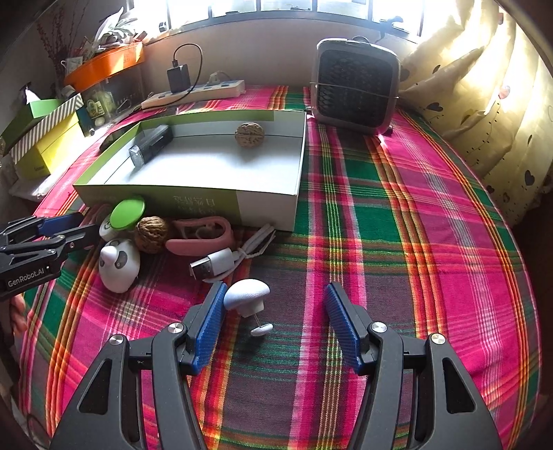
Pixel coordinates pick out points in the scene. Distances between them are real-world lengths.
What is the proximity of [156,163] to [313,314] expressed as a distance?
230 mm

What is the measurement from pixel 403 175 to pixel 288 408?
238 mm

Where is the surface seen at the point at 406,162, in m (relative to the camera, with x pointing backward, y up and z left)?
(-0.219, 0.087, -0.164)

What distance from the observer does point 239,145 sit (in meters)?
0.23

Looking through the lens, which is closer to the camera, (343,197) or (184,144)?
(343,197)

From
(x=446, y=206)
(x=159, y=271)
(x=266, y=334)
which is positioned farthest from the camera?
(x=446, y=206)

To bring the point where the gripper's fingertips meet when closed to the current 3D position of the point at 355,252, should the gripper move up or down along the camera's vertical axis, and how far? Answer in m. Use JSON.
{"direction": "up", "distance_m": 0.022}

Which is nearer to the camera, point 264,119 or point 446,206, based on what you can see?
point 446,206

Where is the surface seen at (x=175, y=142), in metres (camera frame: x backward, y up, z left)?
(-0.243, 0.119, 0.132)

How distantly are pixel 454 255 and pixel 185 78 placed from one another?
0.57 meters

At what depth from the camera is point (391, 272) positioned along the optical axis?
0.13 metres

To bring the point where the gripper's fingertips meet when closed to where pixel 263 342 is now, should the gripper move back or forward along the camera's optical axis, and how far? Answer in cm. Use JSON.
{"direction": "back", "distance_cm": 2.3}

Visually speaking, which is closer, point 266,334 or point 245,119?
point 266,334

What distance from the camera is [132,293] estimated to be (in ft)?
0.40

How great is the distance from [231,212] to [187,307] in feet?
0.23

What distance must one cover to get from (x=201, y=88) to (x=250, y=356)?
1.622 ft

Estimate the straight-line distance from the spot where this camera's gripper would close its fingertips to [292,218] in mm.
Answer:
48

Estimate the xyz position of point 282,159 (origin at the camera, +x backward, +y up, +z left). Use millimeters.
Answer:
(-206, 73, -8)

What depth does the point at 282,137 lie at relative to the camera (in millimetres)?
234

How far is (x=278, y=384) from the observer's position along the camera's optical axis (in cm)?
9.1

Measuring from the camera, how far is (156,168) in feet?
0.68

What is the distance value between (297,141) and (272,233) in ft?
0.44

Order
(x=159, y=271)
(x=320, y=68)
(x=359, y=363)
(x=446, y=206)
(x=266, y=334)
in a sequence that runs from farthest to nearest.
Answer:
1. (x=320, y=68)
2. (x=446, y=206)
3. (x=159, y=271)
4. (x=266, y=334)
5. (x=359, y=363)

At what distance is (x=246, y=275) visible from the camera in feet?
0.43

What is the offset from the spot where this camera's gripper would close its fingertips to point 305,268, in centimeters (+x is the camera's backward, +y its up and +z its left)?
(-0.6, 1.4, -1.8)

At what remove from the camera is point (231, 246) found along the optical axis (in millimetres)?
133

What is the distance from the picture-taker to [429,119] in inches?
15.36
